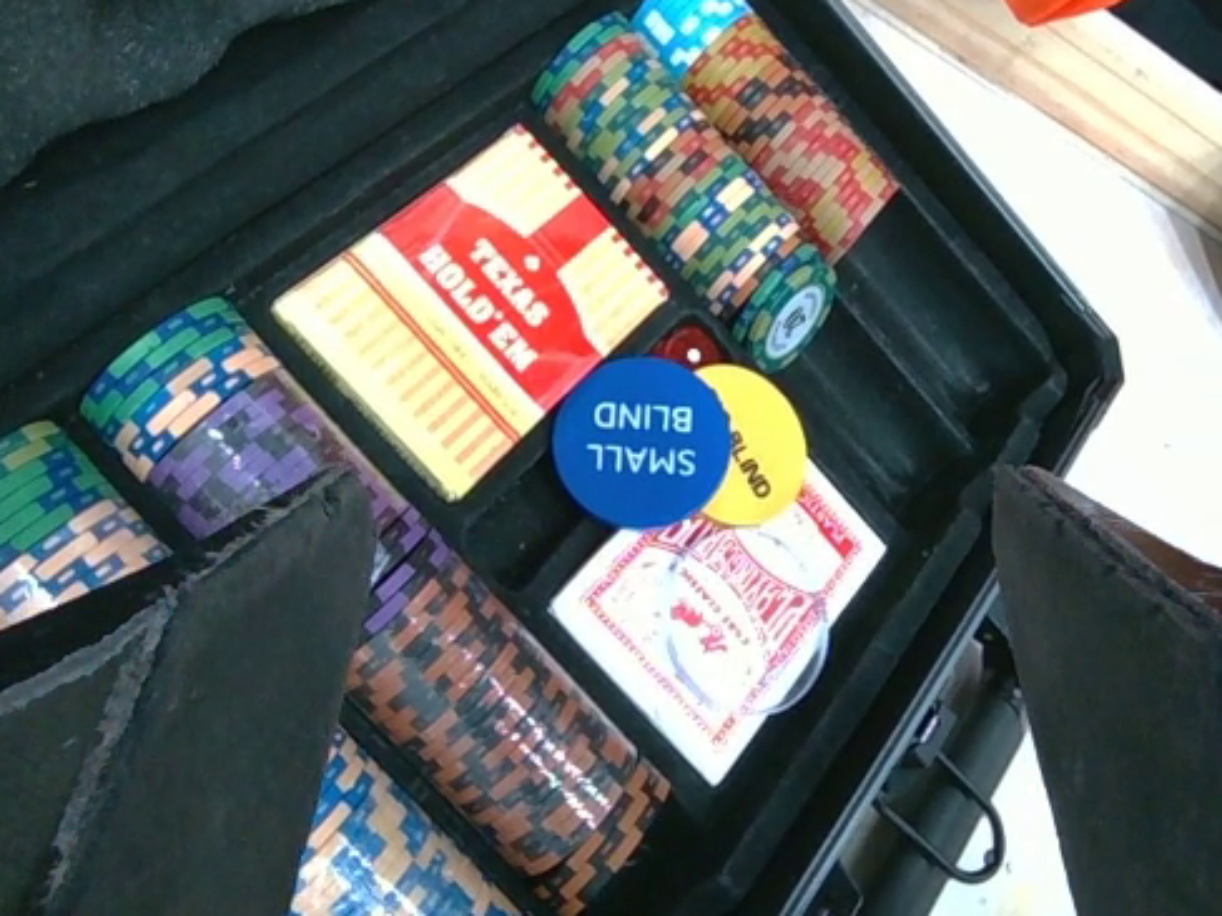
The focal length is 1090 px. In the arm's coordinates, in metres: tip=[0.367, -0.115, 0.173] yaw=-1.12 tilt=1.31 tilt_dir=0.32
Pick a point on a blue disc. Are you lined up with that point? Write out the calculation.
Blue disc: at (643, 422)
Going straight down, the gripper lands at: (462, 622)
Error right in the image ≈ 0.049 m
Error up in the image ≈ 0.060 m
Image right, in the arm's axes = (cos(yaw), sin(yaw)) = (cos(-1.12), sin(-1.12)) = (0.436, -0.900)
Image up, in the arm's axes = (-sin(yaw), cos(yaw)) = (0.900, 0.436)
Move = error right · image right + error up · image up = 0.049 · (0.436, -0.900) + 0.060 · (0.900, 0.436) = (0.075, -0.018) m
Goal = tip + move = (0.367, -0.115) + (0.075, -0.018) = (0.442, -0.133) m
Distance to move = √(0.075² + (-0.018)²) = 0.077 m
Lined up (within 0.02 m)? 0.077 ≥ 0.02, so no
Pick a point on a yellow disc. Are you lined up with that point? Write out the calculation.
Yellow disc: at (769, 452)
Going straight down, the gripper lands at: (462, 622)
Error right in the image ≈ 0.090 m
Error up in the image ≈ 0.058 m
Image right, in the arm's axes = (cos(yaw), sin(yaw)) = (cos(-1.12), sin(-1.12)) = (0.436, -0.900)
Image up, in the arm's axes = (-sin(yaw), cos(yaw)) = (0.900, 0.436)
Move = error right · image right + error up · image up = 0.090 · (0.436, -0.900) + 0.058 · (0.900, 0.436) = (0.091, -0.056) m
Goal = tip + move = (0.367, -0.115) + (0.091, -0.056) = (0.458, -0.171) m
Distance to move = √(0.091² + (-0.056)²) = 0.107 m
Lined up (within 0.02 m)? 0.107 ≥ 0.02, so no
